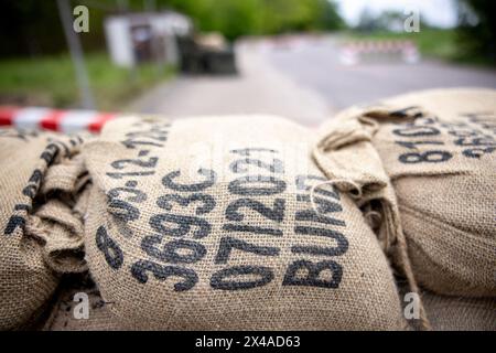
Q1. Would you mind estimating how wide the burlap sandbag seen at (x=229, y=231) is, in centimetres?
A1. 31.6

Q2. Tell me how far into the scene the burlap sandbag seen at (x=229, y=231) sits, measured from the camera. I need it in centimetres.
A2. 60.4

